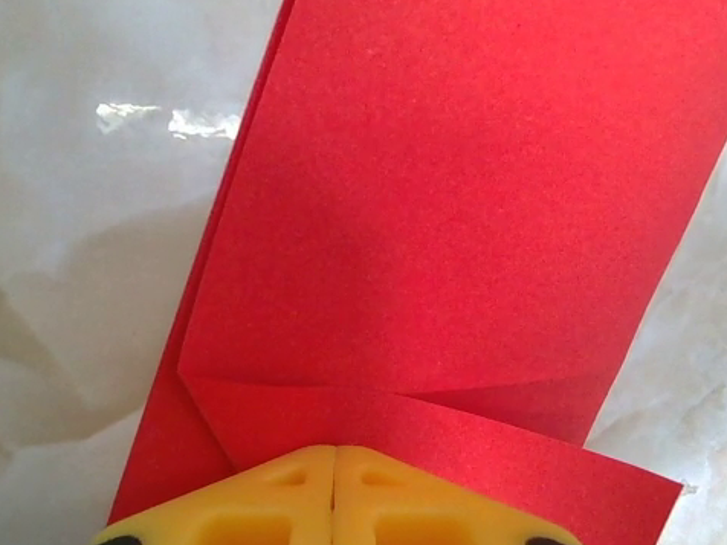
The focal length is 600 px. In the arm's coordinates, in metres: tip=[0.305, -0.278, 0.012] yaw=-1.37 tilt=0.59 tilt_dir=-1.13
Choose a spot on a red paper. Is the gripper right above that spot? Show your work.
Red paper: pixel (507, 75)
Where the gripper would land: (334, 474)
Offset right in the picture ≈ 0.028 m
Offset up in the picture ≈ 0.060 m
Picture right, in the arm's axes = (cos(yaw), sin(yaw)) = (cos(-1.37), sin(-1.37)) = (0.199, -0.980)
Picture up, in the arm's axes = (-sin(yaw), cos(yaw)) = (0.980, 0.199)
Move = offset right * picture right + offset up * picture up = 0.028 * (0.199, -0.980) + 0.060 * (0.980, 0.199) = (0.064, -0.015) m
New position = tip + move = (0.305, -0.278) + (0.064, -0.015) = (0.369, -0.293) m
Distance to move = sqrt(0.064^2 + (-0.015)^2) = 0.066 m
Lined up (within 0.02 m)? 0.066 >= 0.02, so no
